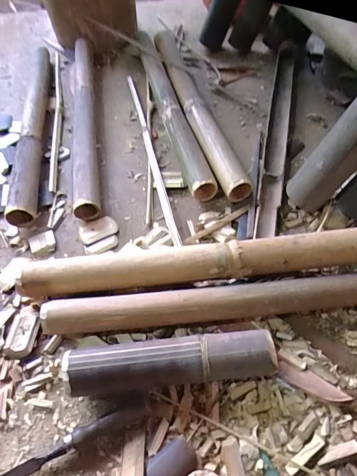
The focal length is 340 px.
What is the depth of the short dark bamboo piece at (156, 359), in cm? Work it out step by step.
Endpoints: (63, 376), (276, 350)
True size ≈ 28.0 cm
Size in the image = sqrt((276 - 63)^2 + (376 - 350)^2) = 215 px
Distance from the camera = focal length * true size / size in the image = 340 * 28.0 / 215 = 44.3 cm
